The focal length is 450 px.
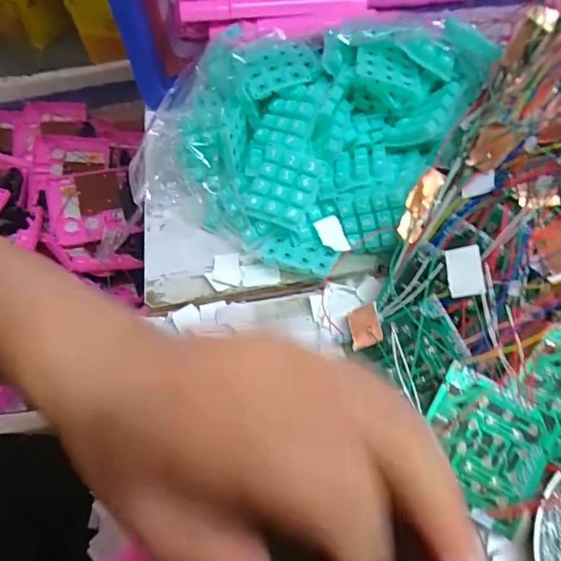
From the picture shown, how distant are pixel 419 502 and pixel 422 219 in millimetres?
230

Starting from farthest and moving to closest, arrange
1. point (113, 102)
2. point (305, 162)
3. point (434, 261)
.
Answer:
point (113, 102)
point (305, 162)
point (434, 261)

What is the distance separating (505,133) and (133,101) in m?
0.991

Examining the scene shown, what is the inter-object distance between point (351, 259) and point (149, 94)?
28.7 cm

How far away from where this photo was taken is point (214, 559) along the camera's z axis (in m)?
0.134

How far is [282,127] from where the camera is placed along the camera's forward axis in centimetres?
35.9

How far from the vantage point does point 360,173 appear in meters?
0.342

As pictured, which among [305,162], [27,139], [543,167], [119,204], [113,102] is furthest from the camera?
[113,102]

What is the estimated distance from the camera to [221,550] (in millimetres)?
134

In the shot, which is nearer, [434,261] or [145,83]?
[434,261]

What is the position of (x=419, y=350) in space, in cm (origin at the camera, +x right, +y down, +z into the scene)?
(9.1, 4.6, 29.8)

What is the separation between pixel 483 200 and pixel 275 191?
0.145m

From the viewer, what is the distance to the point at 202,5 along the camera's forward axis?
1.308 feet

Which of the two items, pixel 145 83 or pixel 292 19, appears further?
pixel 145 83

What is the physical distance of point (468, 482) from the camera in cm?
25.2

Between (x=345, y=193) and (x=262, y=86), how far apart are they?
0.351ft

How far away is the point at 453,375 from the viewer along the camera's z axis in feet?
0.870

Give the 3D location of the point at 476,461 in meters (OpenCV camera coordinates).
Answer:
(0.110, 0.102, 0.254)

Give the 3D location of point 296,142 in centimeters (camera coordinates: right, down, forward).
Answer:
(1.2, -10.7, 35.2)

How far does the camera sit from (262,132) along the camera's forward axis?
366mm

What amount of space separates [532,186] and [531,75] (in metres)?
0.080

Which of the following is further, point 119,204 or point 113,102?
point 113,102

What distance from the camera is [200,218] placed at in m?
0.386
